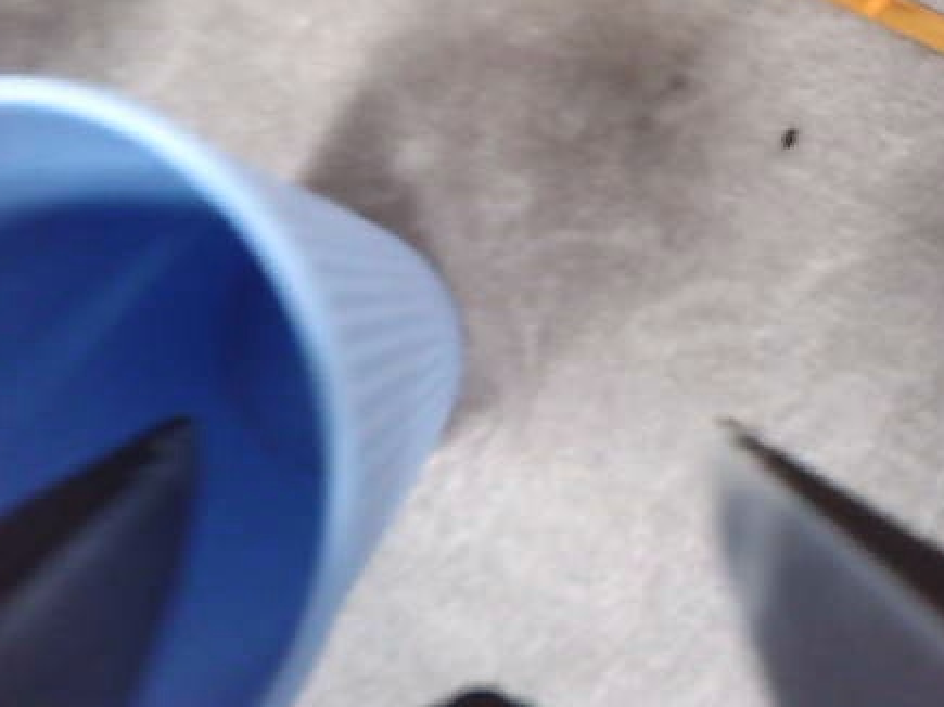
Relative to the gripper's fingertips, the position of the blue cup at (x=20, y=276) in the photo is higher.
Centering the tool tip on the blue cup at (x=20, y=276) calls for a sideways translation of 2.6 in to the left.
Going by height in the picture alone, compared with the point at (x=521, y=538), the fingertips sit higher.
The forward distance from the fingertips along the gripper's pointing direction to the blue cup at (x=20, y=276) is 0.7 in.
